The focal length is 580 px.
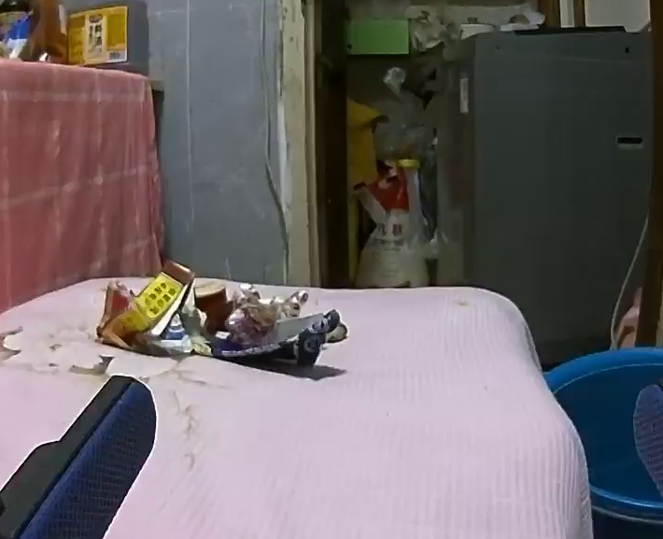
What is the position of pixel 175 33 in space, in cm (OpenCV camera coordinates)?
(-27.6, -39.7, 90.1)

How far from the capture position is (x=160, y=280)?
1.327ft

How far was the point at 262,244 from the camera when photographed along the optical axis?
0.986 m

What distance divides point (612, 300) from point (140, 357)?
126.1 cm

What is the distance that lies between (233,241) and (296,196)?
13.5 cm

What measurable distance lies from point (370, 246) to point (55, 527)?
6.020 feet

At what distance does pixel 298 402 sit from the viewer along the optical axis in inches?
12.58

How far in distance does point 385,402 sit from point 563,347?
1.197m

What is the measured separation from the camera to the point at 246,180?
0.960 m

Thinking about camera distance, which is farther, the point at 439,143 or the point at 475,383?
the point at 439,143

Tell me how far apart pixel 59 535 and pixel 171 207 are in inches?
37.30

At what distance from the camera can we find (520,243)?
1304mm

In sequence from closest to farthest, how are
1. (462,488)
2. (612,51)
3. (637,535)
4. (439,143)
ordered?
(462,488), (637,535), (612,51), (439,143)

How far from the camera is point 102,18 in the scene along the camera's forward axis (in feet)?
2.694

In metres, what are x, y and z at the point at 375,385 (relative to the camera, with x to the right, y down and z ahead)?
(0.026, 0.071, 0.345)

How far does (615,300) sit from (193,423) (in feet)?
4.254

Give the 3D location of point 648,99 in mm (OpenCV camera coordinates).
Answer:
(775, -408, 1210)

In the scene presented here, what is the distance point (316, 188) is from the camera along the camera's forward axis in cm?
99.9

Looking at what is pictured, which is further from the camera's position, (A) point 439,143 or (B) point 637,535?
(A) point 439,143

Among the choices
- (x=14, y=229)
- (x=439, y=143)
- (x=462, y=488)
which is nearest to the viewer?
(x=462, y=488)

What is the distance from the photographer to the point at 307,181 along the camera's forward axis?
3.157 feet

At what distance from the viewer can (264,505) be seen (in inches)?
9.34
